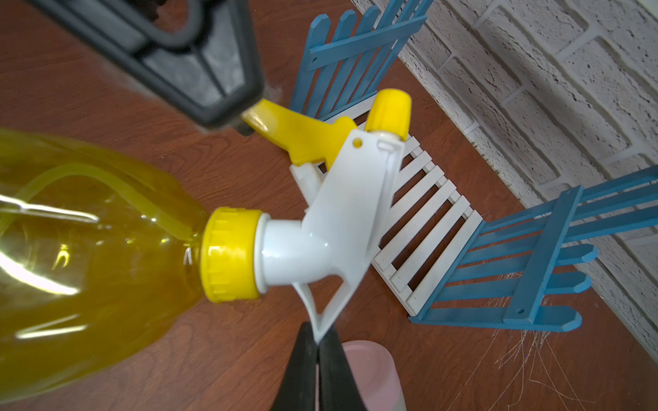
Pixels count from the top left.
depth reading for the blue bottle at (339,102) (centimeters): Not in view.
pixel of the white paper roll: No white paper roll in this image.
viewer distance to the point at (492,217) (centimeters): 44.9
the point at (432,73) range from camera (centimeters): 52.8
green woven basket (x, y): Not in the image.
